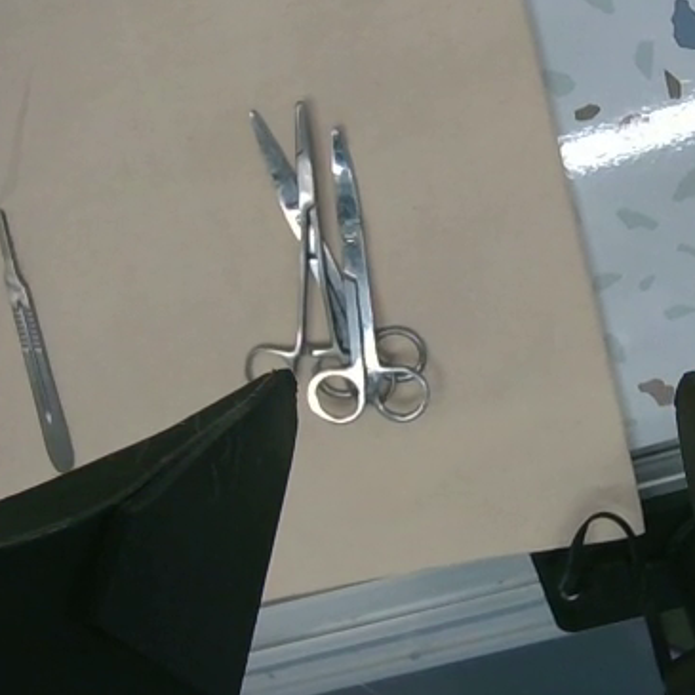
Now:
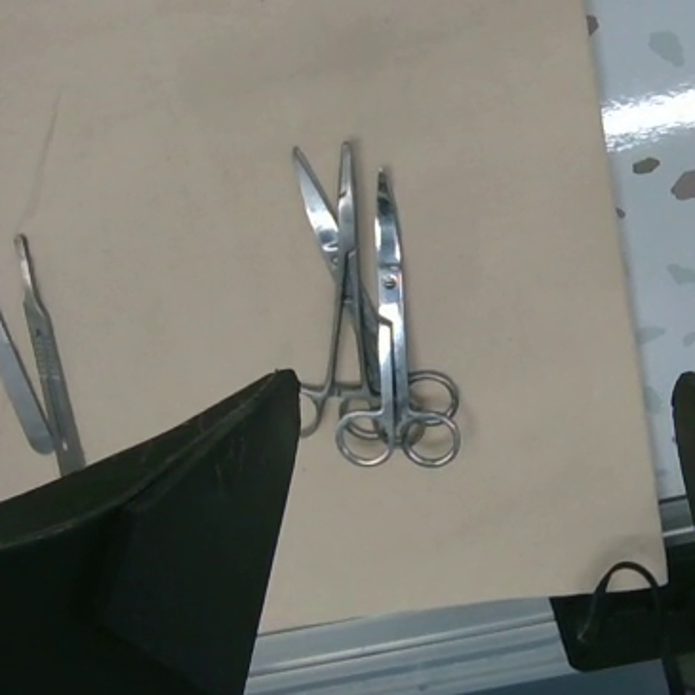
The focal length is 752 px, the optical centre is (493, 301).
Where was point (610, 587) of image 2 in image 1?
[587, 538]
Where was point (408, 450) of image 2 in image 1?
[380, 406]
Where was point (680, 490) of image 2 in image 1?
[652, 442]
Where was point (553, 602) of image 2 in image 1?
[534, 558]
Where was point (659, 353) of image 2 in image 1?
[617, 299]
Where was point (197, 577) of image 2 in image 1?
on the gripper
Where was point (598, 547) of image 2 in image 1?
[574, 499]
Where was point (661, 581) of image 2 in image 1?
[638, 531]
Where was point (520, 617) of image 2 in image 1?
[506, 580]
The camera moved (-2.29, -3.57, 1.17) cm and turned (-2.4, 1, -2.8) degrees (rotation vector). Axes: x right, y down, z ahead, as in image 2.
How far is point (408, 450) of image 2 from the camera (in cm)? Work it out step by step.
In image 1: (380, 406)
Lens distortion: small
Corrected for the turn = (380, 406) rotated by (2.4, -1, 2.8) degrees = (363, 368)
Disparity in y = 368 - 450 = -82 px
Pixels from centre = 368 - 301 = 67 px
Depth = (focal length * move down - pixels from centre * move ahead) / disparity = (752 * (-3.57) - 67 * 1.17) / (-82) = (-2684.64 - 78.39) / (-82) = -2763.03 / (-82) = 33.7 cm
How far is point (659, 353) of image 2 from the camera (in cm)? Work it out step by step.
In image 1: (617, 299)
Lens distortion: small
Corrected for the turn = (617, 299) rotated by (2.4, -1, 2.8) degrees = (604, 273)
Disparity in y = 273 - 353 = -80 px
Pixels from centre = 273 - 301 = -28 px
Depth = (focal length * move down - pixels from centre * move ahead) / disparity = (752 * (-3.57) - (-28) * 1.17) / (-80) = (-2684.64 - (-32.76)) / (-80) = -2651.88 / (-80) = 33.1 cm
